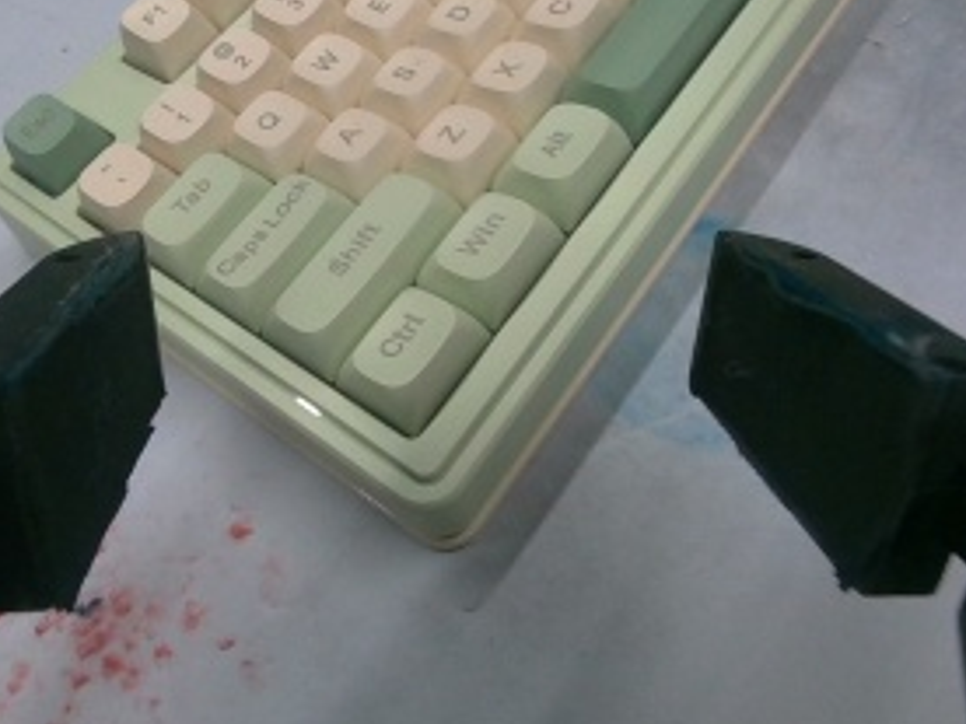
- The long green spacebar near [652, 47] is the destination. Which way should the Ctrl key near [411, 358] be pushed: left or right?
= right
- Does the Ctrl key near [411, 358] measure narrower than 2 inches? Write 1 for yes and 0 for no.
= 1
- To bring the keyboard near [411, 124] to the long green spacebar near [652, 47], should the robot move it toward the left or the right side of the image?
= right
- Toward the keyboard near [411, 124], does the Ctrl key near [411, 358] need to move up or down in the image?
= up
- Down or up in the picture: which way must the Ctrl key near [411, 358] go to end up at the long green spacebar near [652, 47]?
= up
